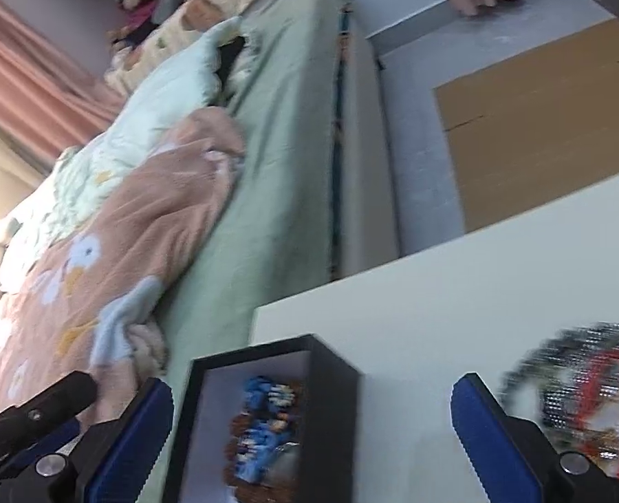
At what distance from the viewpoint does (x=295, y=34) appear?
0.916 metres

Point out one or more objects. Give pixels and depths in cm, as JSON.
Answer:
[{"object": "box", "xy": [335, 454], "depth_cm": 21.6}]

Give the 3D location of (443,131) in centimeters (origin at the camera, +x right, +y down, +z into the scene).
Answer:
(37.2, -33.5, 110.0)

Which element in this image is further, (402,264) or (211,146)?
(211,146)

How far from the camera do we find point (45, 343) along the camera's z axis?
0.486 metres

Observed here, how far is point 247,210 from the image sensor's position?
524 millimetres

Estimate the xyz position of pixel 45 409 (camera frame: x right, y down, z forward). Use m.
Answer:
(-0.119, 0.070, 0.154)

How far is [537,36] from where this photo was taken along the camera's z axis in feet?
3.568

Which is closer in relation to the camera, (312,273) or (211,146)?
(312,273)

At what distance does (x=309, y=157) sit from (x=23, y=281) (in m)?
1.026

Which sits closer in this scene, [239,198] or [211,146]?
[239,198]

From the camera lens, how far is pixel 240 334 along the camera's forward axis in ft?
1.255

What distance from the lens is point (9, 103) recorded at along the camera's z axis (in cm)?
173.6

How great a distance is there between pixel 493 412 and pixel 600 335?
0.141 metres

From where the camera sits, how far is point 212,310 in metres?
0.428

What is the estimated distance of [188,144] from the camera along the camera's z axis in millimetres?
621

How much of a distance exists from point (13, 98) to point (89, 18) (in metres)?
0.626

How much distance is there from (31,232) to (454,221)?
128.6 cm
